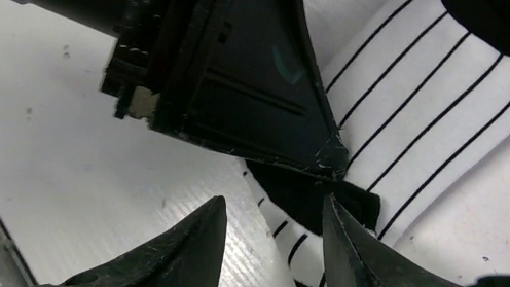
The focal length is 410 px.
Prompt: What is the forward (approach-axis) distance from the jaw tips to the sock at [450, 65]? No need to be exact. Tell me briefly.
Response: Close to 8 cm.

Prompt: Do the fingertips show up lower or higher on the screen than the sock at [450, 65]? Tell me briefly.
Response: The fingertips are lower in the picture.

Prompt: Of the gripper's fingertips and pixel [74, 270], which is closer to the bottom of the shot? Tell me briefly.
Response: Pixel [74, 270] is closer to the bottom edge than the gripper's fingertips.

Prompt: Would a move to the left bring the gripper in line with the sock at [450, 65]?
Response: no

